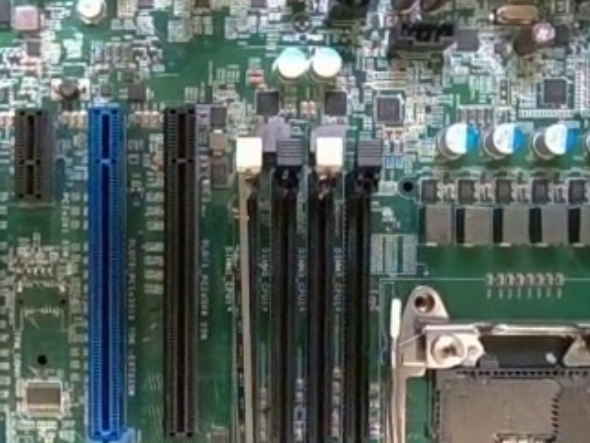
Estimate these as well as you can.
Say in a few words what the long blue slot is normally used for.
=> Plugging in an expansion card.
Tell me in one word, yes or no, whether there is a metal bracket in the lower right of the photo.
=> Yes
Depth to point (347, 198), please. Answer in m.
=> 0.20 m
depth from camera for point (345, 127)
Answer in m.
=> 0.20 m
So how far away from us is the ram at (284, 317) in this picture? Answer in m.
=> 0.20 m
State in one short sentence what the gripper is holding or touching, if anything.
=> No gripper is visible, and nothing is seen being held or touched.
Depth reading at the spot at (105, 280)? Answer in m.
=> 0.19 m
